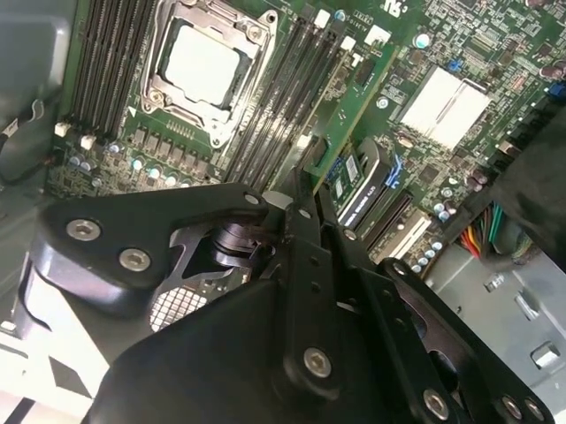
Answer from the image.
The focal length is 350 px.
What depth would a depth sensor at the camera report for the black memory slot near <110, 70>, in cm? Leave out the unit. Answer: 24.5
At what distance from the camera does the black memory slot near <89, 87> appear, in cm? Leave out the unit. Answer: 25.4
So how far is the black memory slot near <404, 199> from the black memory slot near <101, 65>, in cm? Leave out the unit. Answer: 24.1
